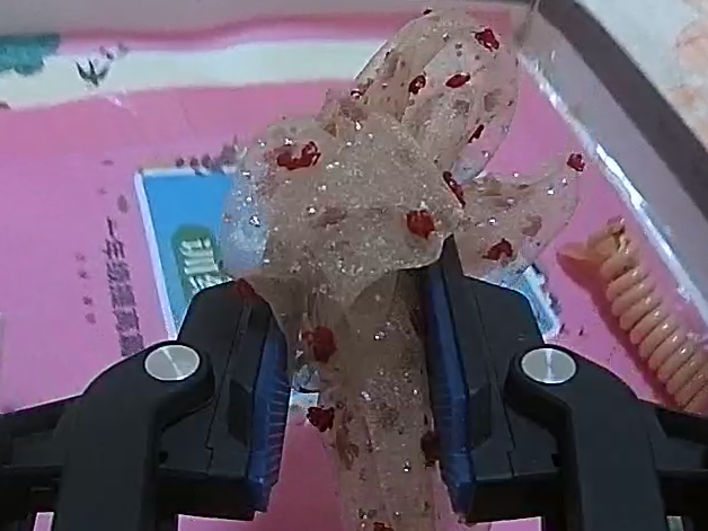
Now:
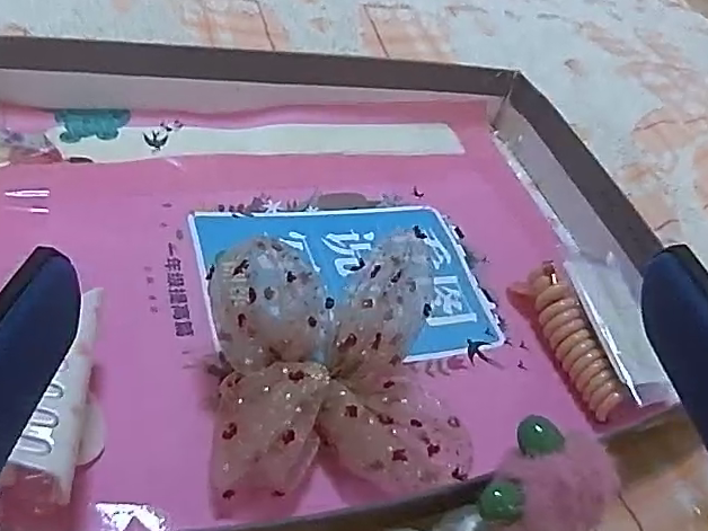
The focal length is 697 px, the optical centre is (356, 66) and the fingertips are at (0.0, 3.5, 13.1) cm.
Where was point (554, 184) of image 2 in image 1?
[597, 112]
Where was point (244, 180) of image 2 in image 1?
[209, 122]
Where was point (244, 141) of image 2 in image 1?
[208, 67]
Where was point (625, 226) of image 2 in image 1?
[690, 161]
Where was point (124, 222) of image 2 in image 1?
[50, 190]
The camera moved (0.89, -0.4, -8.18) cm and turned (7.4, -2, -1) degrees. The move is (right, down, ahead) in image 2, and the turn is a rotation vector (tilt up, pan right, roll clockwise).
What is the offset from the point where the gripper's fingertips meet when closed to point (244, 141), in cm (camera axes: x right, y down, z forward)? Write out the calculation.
Same point in image 1: (208, 67)
Lens distortion: too large to triangulate
Depth by eye ≈ 34.2 cm
Right of the camera = (x − centre x) × depth / focal length = (244 − 356) × 34.2 / 697 = -5.5 cm
Down from the camera = (y − centre y) × depth / focal length = (141 − 66) × 34.2 / 697 = 3.7 cm
Offset = (right, down, depth) − fingertips = (-5.5, 3.7, 34.2) − (0.0, 3.5, 13.1) = (-5.5, 0.2, 21.1) cm
Between the fingers? no
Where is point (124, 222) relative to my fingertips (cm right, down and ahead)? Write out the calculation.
Same point in image 1: (50, 190)
Lens distortion: too large to triangulate
Depth by eye ≈ 27.3 cm
Right of the camera ≈ -9.6 cm
Down from the camera ≈ 6.5 cm
Offset = (right, down, depth) − fingertips = (-9.6, 6.5, 27.3) − (0.0, 3.5, 13.1) = (-9.6, 3.0, 14.2) cm
Between the fingers? no
